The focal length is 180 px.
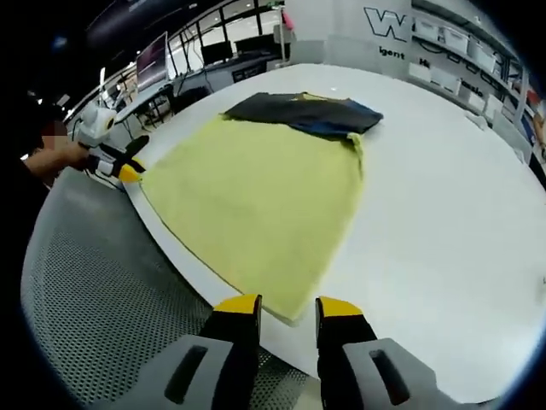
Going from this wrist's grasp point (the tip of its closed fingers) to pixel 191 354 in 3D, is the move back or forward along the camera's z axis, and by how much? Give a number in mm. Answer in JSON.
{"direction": "back", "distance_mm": 81}

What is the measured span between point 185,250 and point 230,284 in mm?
69

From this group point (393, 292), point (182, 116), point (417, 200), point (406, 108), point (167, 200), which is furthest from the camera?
point (182, 116)

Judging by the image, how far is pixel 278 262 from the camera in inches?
6.12

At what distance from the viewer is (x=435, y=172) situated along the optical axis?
20.0 centimetres

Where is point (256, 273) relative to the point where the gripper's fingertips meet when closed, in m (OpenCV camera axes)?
(-0.035, -0.002, 0.024)

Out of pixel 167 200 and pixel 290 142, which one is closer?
pixel 167 200

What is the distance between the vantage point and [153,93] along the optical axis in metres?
0.419

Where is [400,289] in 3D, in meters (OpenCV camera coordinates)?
(0.104, 0.067, 0.125)

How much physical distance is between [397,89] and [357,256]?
2.412ft

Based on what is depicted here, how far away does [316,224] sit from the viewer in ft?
0.569

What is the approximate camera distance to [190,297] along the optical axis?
148mm

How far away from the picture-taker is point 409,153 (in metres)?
0.230

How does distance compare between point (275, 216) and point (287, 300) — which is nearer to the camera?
point (287, 300)

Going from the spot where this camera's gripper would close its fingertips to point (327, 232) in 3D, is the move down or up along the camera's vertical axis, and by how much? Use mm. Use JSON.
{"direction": "up", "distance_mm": 37}

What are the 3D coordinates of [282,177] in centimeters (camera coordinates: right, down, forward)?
(-0.1, -4.4, 21.8)

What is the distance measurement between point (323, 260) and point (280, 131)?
0.232 m

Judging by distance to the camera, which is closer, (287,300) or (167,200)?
(287,300)

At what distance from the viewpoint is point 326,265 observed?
0.487 ft

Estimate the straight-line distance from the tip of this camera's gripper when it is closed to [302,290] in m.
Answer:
0.013

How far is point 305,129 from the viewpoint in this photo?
277 millimetres

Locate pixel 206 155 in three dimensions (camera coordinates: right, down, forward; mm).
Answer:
(-130, -97, 273)

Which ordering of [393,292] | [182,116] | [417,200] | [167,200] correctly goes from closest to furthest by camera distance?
[393,292], [417,200], [167,200], [182,116]

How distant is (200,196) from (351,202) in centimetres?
18.4

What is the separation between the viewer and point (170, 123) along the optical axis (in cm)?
44.9

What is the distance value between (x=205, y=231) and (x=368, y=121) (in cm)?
29.1

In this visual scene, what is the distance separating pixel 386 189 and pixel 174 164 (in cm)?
34.0
